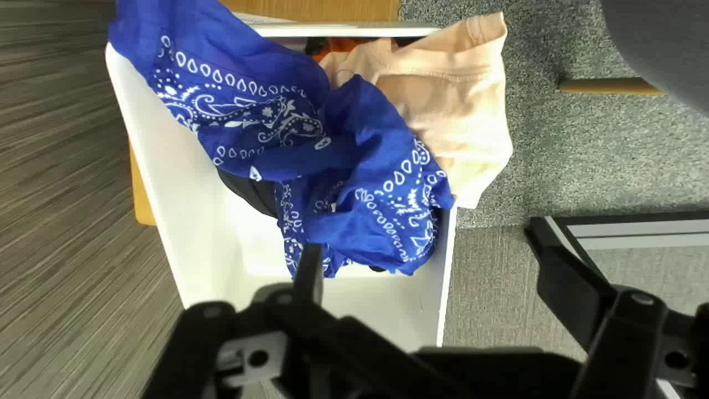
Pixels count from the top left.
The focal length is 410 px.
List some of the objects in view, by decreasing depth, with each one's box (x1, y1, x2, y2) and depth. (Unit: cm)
- white plastic bin: [106, 24, 456, 351], 53.9 cm
- black cloth: [217, 168, 276, 218], 48.4 cm
- orange cloth: [312, 38, 373, 63], 37.5 cm
- blue paisley bandana: [109, 0, 454, 277], 30.2 cm
- peach cloth: [320, 12, 512, 208], 29.9 cm

